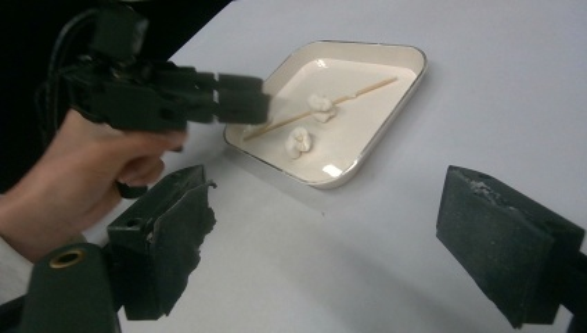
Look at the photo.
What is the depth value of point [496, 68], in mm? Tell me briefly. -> Along the camera's viewing axis, point [496, 68] is 224 mm out.
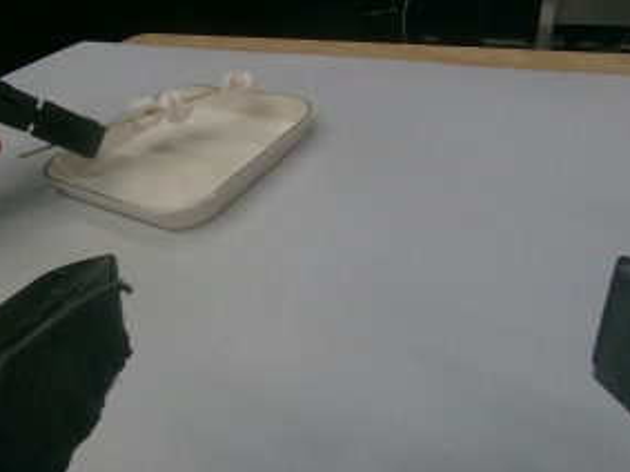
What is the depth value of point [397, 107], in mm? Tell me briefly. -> Along the camera's viewing axis, point [397, 107] is 361 mm out.
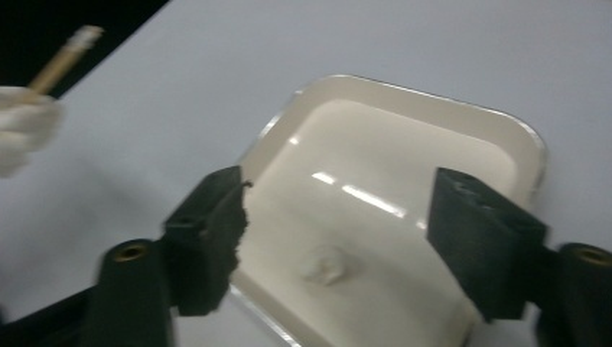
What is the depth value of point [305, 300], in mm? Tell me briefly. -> Along the camera's viewing axis, point [305, 300] is 160 mm out.
